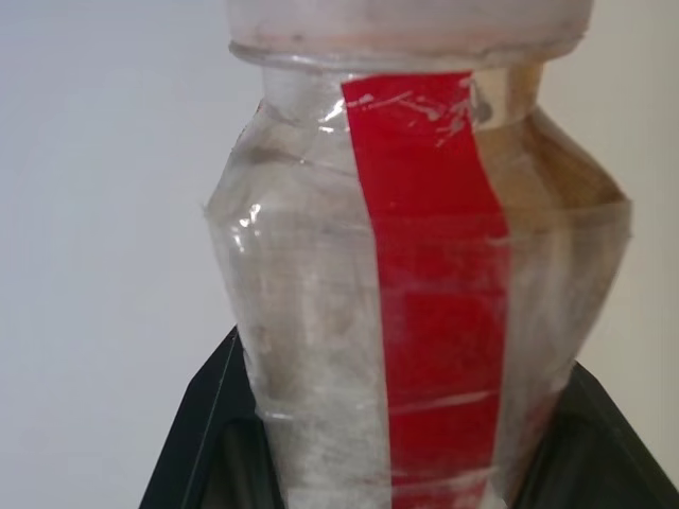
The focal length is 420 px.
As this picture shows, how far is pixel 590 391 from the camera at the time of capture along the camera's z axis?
3.21 inches

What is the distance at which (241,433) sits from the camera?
6.3 centimetres

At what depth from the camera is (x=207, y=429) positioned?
0.204 feet

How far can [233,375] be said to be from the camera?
0.07 meters

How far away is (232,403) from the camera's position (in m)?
0.07

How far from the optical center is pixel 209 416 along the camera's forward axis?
0.06 m

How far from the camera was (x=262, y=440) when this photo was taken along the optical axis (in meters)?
0.06
